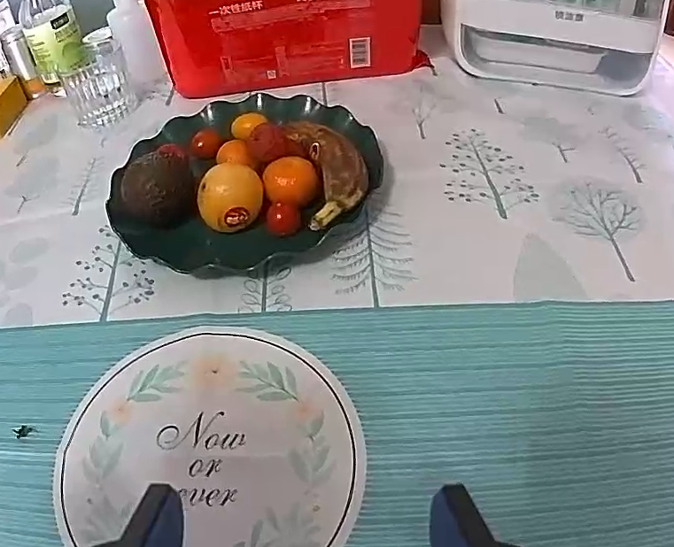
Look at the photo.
Query: How far does the spot at pixel (653, 395) lie from the point of view of this shot?
A. 32.4 cm B. 15.1 cm
Result: A.
Query: Do you think the spot at pixel (381, 223) or the spot at pixel (234, 481) is closer to the camera?
A. the spot at pixel (381, 223) B. the spot at pixel (234, 481)
Result: B.
Query: Give the depth of the spot at pixel (635, 489) relative to the camera.
A. 28.1 cm B. 16.1 cm
Result: A.
Query: If I'm looking through this camera, how far away is the spot at pixel (614, 543)?
A. 15.1 cm B. 26.1 cm
Result: B.
Query: the depth at the spot at pixel (310, 164)?
A. 74.2 cm B. 45.7 cm
Result: B.
